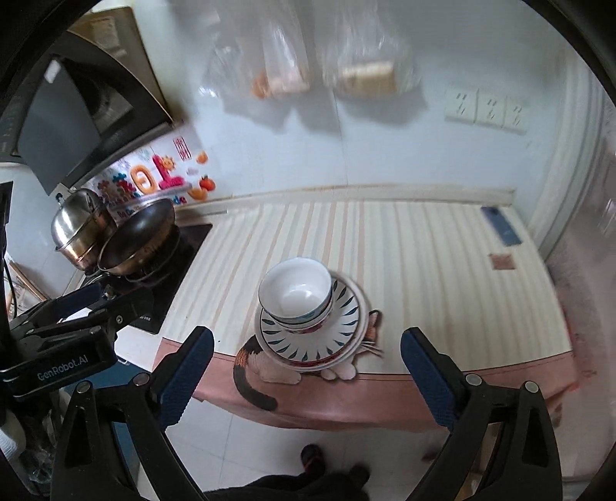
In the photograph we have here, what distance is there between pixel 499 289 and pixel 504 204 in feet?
1.09

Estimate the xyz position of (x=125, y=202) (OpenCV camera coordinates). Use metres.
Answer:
(-0.798, -0.256, 0.797)

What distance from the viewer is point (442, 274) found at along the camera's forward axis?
1.471 ft

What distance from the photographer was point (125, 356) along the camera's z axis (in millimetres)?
454

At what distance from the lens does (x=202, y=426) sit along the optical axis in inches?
37.91

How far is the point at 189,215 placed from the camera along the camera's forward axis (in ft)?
2.59

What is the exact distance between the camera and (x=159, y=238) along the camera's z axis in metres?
0.53

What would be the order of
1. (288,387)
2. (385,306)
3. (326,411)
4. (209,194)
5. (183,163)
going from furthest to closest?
(209,194)
(183,163)
(385,306)
(288,387)
(326,411)

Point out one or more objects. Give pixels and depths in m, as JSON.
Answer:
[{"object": "striped tablecloth", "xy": [423, 278], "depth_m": 0.454}]

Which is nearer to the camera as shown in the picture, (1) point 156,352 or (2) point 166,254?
(1) point 156,352

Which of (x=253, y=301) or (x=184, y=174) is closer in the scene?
(x=253, y=301)

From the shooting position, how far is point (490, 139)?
412mm

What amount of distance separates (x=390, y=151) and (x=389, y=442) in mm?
1125

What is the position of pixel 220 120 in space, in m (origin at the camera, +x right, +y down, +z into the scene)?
(-0.226, -0.370, 0.515)

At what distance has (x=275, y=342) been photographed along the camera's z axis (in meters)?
0.40

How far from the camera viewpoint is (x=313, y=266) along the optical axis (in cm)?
38.2

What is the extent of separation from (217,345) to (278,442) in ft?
2.67

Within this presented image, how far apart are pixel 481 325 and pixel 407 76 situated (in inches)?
19.60
